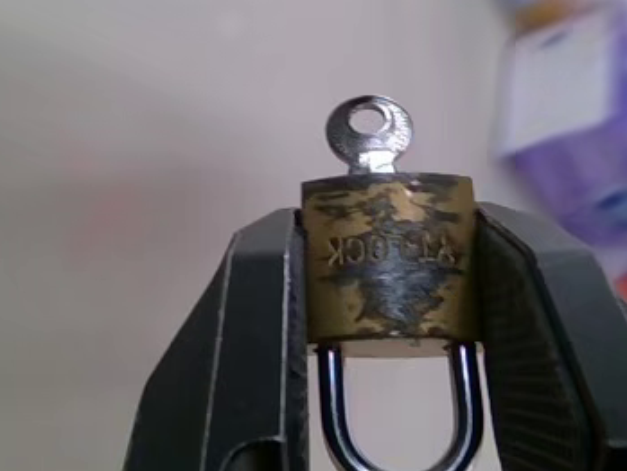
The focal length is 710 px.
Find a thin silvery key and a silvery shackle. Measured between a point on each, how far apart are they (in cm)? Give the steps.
Thin silvery key: at (370, 132), depth ≈ 10.1 cm
Silvery shackle: at (333, 405), depth ≈ 8.6 cm
Difference across the image ≈ 3.5 cm
Depth difference = 10.1 − 8.6 = 1.5 cm
Distance = √(difference across the image² + depth difference²) = √(3.5² + 1.5²) = 3.8 cm
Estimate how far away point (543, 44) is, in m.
0.36
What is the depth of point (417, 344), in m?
0.09
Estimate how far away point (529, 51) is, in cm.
36.9
